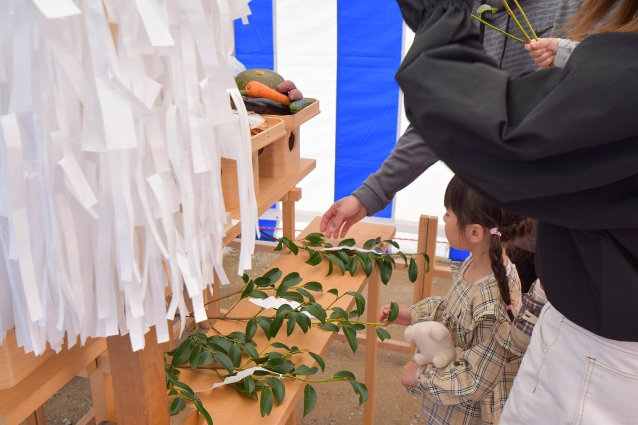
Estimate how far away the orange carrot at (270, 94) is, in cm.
129.5
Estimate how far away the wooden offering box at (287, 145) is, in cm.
138.1
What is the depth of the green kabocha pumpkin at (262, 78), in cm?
137.4
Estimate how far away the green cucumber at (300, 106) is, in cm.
134.6
